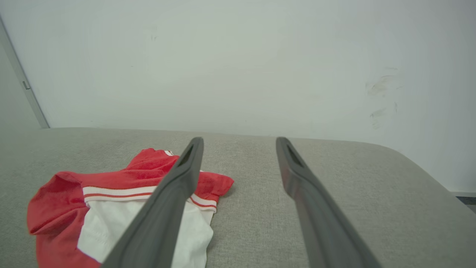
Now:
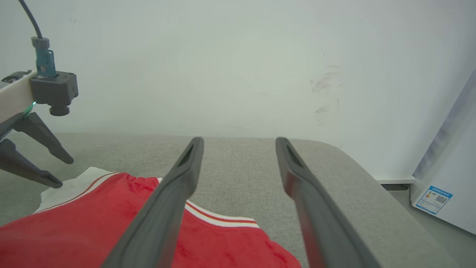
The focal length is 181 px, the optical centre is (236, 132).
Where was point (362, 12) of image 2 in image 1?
[421, 13]
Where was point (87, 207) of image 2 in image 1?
hidden
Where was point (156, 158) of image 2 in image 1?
[228, 152]
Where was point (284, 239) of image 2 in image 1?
[351, 223]
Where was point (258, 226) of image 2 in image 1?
hidden
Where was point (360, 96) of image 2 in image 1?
[421, 98]
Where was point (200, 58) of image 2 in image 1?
[257, 67]
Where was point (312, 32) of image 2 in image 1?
[368, 37]
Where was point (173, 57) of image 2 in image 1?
[234, 67]
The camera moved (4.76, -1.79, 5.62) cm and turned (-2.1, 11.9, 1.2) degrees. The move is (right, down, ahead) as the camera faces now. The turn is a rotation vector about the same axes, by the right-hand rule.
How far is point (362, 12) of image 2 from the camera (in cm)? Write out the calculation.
Match in image 1: (421, 13)
Lens distortion: too large to triangulate
Estimated depth ~ 49.1 cm
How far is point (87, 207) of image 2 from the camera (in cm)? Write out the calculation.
Match in image 1: hidden, so can't triangulate
Estimated depth ~ 21.9 cm
